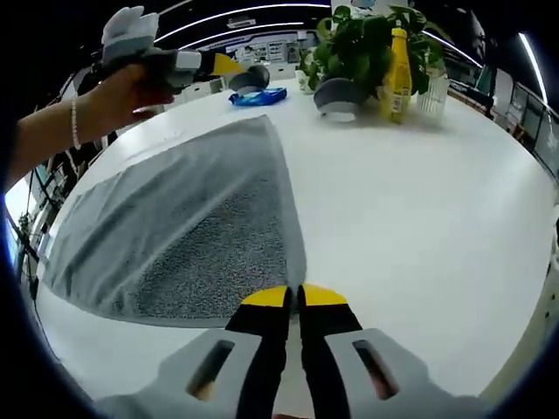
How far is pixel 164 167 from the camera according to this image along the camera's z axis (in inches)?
10.70

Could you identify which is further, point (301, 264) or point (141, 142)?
point (141, 142)

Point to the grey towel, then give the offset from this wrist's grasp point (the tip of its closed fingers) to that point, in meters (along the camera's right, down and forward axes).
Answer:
(192, 228), offset (-0.109, -0.031, 0.041)

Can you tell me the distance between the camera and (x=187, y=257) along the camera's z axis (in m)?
0.144

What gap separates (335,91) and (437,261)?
0.302m

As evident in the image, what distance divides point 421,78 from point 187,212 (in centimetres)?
51.0

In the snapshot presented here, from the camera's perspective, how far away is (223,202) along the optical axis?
0.192 metres

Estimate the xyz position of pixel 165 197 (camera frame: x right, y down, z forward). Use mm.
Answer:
(-165, -8, 207)

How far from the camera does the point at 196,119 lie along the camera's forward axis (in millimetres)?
467

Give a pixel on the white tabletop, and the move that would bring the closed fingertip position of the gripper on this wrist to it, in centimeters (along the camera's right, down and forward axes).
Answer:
(419, 201), offset (13.1, -5.8, 3.8)

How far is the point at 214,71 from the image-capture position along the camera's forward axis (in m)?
0.169

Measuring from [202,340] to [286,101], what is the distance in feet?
1.735

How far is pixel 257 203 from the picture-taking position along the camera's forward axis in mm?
186

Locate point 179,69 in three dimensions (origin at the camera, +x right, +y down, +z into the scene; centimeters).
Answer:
(-11.7, -14.4, 13.1)

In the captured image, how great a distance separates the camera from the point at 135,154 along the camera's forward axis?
1.207 ft

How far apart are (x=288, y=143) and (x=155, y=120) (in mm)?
840

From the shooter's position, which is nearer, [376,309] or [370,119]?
[376,309]

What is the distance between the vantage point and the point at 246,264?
0.139 meters
